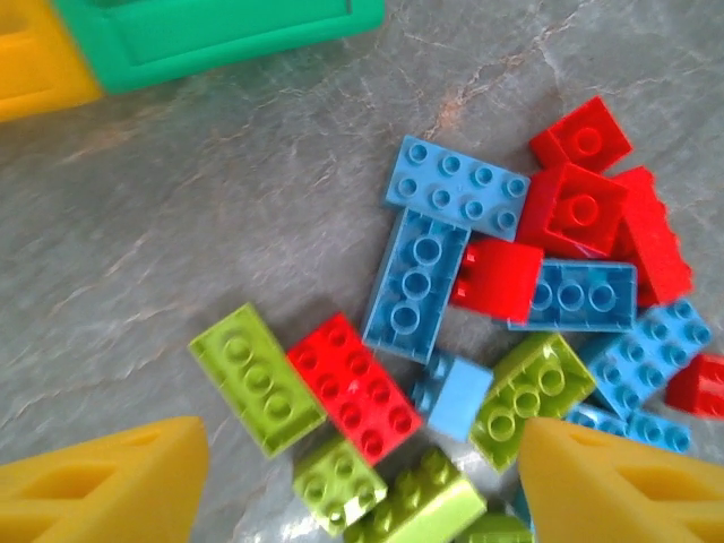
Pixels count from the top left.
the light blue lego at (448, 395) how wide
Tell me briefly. Best guess: 3.0 cm.
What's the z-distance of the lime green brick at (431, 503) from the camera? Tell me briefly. About 19.0 cm from the camera.
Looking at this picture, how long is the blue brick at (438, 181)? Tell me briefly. I'd guess 6.3 cm.
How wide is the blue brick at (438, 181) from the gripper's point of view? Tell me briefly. Looks like 3.1 cm.
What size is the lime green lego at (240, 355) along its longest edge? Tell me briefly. around 6.4 cm
